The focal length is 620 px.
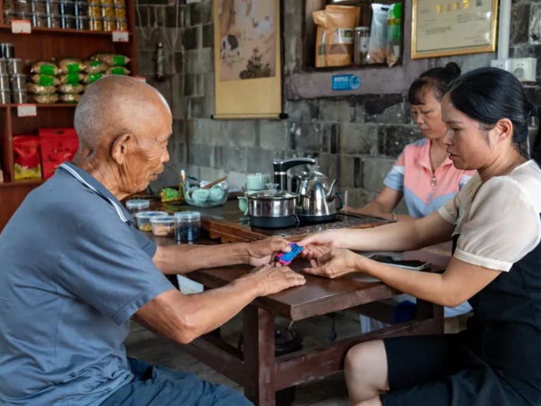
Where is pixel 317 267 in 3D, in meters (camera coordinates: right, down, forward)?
(0.15, 0.20, 1.97)

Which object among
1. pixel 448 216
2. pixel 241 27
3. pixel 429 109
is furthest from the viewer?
pixel 241 27

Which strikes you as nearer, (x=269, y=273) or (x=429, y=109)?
(x=269, y=273)

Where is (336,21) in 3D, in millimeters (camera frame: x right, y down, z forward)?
(436, -1192, 4098)

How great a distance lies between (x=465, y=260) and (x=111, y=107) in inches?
40.3

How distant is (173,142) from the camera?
6144mm

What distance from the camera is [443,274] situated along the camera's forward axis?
1.78 m

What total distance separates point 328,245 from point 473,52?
161 centimetres

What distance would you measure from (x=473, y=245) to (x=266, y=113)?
3.27 m

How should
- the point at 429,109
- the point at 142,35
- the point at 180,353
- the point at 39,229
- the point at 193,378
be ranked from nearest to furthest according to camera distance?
the point at 39,229, the point at 193,378, the point at 429,109, the point at 180,353, the point at 142,35

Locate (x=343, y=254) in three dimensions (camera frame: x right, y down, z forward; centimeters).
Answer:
(23, 16, 192)

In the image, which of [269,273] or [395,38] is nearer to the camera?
[269,273]

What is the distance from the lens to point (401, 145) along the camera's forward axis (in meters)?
3.68

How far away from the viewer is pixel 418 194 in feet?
9.79

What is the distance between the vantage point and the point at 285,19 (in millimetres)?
4508

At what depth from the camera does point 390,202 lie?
10.6ft

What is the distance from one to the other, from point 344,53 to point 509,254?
2682 millimetres

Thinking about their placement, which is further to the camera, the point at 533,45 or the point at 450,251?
the point at 533,45

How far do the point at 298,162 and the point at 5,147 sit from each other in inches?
113

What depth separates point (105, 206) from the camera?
148cm

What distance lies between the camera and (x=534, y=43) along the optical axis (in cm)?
295

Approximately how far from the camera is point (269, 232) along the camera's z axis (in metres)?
2.32

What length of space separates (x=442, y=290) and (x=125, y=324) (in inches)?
34.4
